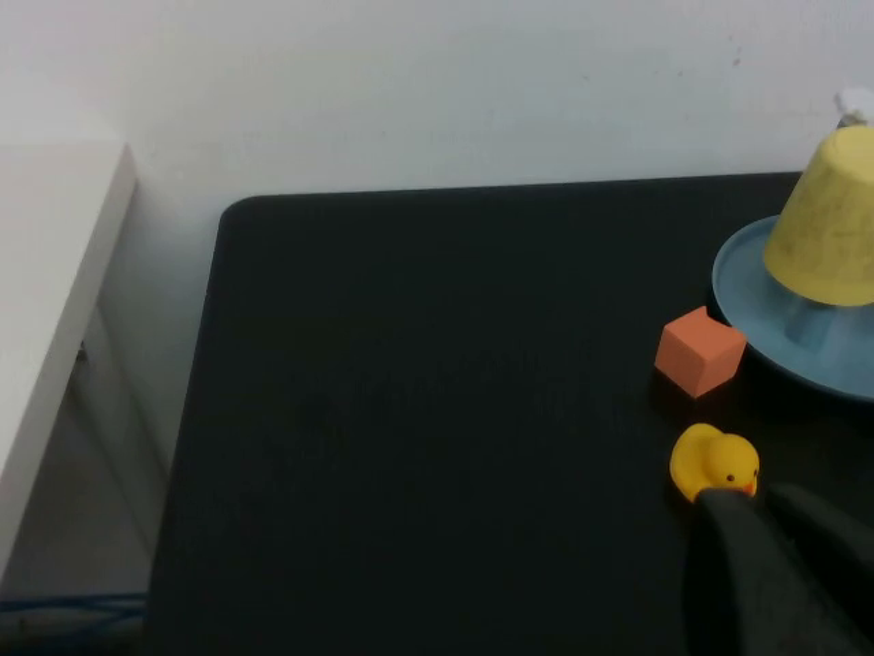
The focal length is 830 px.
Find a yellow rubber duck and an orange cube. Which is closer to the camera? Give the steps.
Yellow rubber duck: pixel (708, 458), depth ≈ 48.2 cm
Orange cube: pixel (699, 354), depth ≈ 53.8 cm
Compare the depths: 48.2 < 53.8
Closer: yellow rubber duck
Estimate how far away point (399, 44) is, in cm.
64.2
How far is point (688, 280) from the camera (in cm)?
64.8
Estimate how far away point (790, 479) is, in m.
0.50
